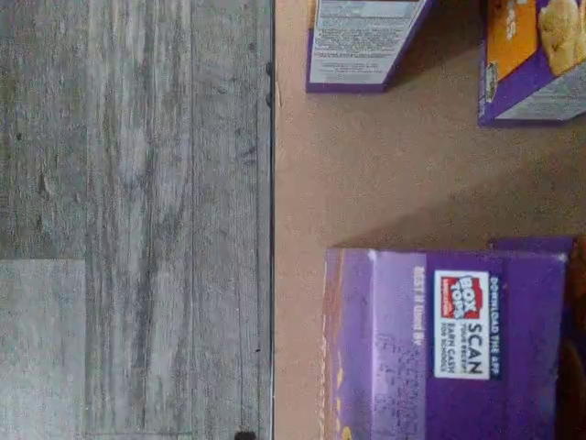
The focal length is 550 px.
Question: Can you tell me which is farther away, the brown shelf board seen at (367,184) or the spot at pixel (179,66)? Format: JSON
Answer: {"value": "spot at pixel (179,66)"}

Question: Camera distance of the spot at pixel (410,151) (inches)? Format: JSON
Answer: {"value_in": 13.1}

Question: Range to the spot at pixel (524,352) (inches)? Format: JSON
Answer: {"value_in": 5.0}

